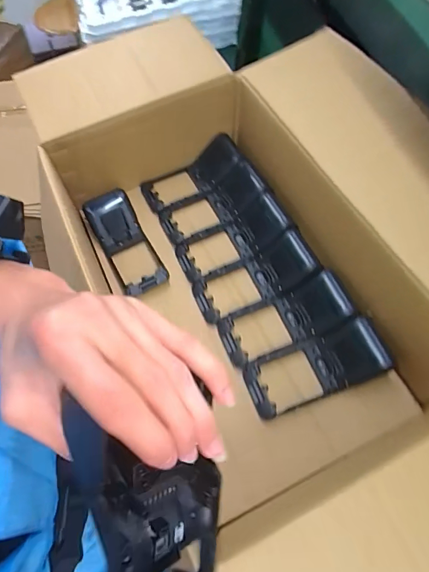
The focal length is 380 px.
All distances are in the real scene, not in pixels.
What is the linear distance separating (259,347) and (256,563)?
0.237m

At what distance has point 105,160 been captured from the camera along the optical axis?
0.573m

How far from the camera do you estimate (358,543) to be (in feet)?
1.157

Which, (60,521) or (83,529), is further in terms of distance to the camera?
(83,529)

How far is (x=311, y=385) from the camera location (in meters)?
0.508

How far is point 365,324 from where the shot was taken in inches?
19.27

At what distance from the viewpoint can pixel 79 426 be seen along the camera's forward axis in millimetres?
193

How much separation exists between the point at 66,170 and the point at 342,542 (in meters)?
0.568

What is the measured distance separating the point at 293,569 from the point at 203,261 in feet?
1.269

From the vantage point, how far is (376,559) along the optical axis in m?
0.342

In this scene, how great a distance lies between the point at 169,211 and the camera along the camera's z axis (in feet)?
2.062

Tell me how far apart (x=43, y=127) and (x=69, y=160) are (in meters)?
0.093

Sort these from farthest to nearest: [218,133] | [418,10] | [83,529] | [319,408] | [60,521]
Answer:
[418,10], [218,133], [319,408], [83,529], [60,521]

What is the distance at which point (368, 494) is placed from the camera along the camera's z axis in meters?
0.367

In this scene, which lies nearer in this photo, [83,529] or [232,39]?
[83,529]

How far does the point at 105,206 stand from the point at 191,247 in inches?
5.88

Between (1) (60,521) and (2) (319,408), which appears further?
(2) (319,408)

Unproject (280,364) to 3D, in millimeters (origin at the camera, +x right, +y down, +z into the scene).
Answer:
(88, 105, 525)

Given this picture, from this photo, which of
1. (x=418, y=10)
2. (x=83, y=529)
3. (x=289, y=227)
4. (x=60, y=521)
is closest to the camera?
(x=60, y=521)

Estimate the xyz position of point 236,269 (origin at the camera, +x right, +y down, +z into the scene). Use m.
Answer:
(0.032, -0.027, 0.586)

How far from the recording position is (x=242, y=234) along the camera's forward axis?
604 millimetres

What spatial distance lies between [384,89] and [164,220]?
35.6cm

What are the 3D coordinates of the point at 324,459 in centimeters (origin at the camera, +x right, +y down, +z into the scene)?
(13.0, 20.7, 47.0)
